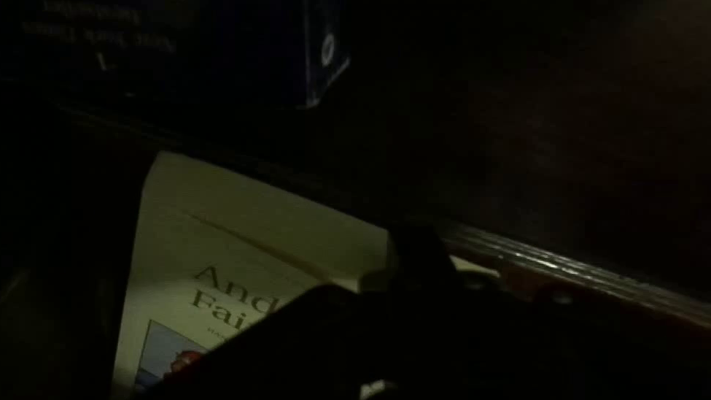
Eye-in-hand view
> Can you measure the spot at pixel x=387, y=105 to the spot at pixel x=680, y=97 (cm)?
Approximately 7.7 centimetres.
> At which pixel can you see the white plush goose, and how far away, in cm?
I don't see any white plush goose in this image.
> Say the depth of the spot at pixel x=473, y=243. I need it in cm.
Approximately 19.6 centimetres.
